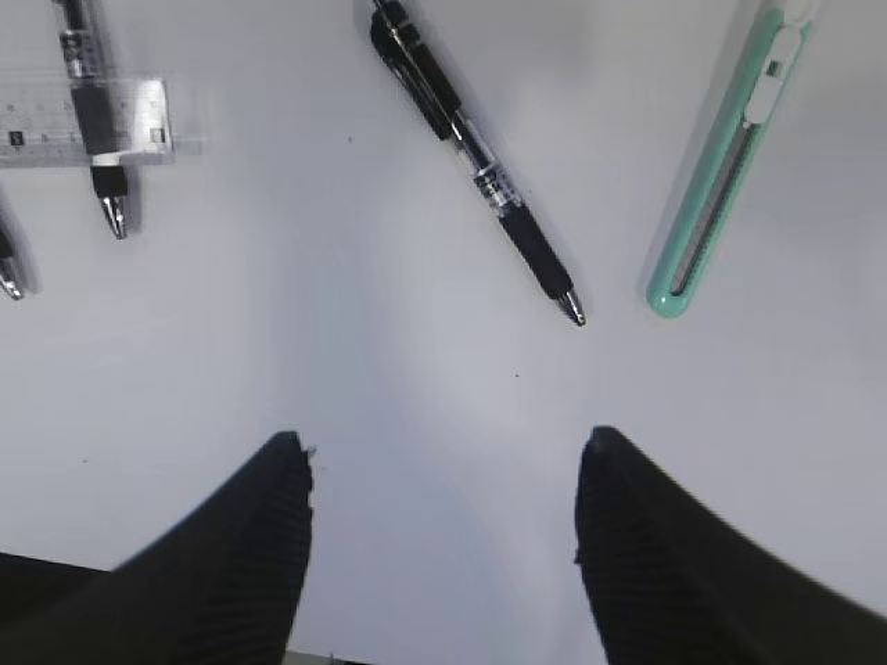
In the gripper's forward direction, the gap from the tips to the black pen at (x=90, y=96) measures 15.6 cm.
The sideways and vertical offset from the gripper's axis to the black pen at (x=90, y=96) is 12.0 cm left and 4.1 cm up.
